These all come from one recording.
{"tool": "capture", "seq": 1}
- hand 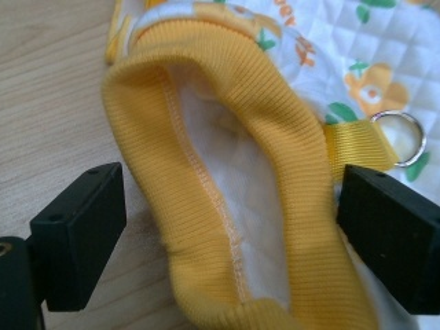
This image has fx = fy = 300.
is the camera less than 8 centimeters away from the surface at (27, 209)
No.

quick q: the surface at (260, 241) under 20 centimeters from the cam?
Yes.

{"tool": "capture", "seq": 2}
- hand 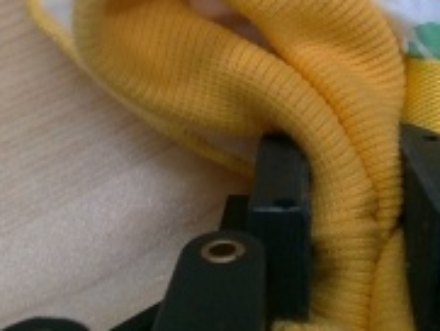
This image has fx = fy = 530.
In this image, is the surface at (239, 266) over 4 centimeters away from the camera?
Yes.

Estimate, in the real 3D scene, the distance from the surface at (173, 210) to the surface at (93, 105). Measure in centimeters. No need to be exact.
3

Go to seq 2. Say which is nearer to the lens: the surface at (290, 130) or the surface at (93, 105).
surface at (290, 130)

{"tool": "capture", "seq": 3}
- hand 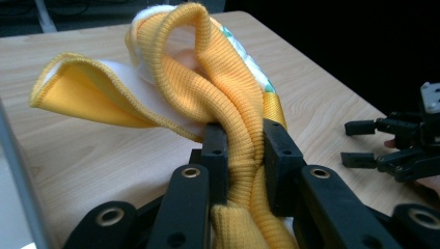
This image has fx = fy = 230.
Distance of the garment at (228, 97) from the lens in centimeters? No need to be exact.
9

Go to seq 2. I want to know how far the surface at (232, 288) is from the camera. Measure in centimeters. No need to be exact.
6

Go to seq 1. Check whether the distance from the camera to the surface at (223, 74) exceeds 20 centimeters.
No.

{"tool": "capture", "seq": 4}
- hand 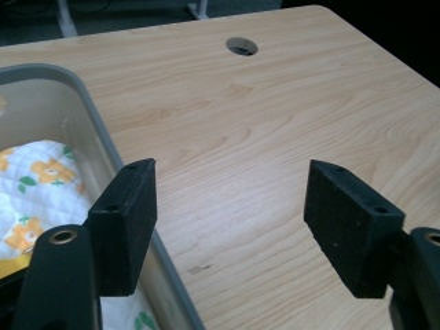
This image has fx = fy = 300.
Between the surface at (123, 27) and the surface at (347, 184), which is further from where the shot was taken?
surface at (123, 27)

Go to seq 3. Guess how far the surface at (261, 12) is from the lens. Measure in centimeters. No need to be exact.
118

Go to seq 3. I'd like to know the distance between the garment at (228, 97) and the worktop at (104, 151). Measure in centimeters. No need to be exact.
21

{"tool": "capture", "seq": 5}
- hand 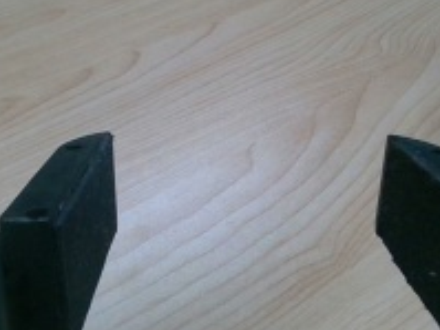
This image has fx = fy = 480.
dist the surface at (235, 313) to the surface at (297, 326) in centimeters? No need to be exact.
3

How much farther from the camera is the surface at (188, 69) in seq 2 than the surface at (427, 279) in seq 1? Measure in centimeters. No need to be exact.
2

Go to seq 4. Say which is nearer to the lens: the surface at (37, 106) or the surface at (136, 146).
surface at (37, 106)

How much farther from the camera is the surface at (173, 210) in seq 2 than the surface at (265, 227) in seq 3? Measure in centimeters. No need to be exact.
4

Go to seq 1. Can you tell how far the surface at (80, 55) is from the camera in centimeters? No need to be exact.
14

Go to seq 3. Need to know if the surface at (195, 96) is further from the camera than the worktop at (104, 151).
No.

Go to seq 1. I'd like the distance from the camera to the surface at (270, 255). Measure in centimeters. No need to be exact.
10

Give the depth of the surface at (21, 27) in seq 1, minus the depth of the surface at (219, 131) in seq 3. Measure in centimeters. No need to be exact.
5

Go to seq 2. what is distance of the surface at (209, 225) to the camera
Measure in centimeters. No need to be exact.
12

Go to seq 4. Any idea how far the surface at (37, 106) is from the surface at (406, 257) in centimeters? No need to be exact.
26

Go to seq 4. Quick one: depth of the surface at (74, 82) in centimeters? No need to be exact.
21

